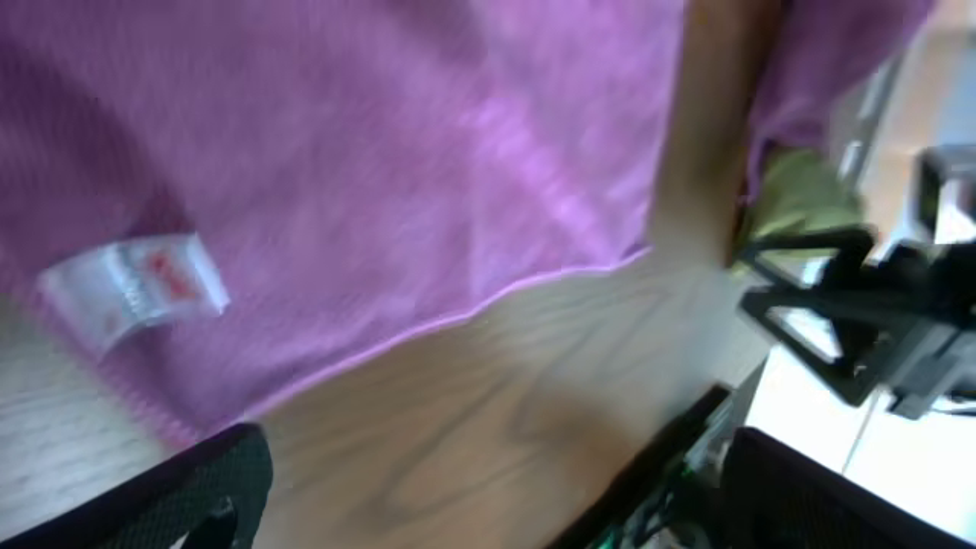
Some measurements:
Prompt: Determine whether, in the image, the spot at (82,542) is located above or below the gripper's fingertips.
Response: below

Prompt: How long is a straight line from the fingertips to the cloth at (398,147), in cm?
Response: about 10.8 centimetres

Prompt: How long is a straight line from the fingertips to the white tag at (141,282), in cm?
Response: about 9.2 centimetres

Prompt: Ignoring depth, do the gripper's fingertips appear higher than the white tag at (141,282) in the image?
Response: no

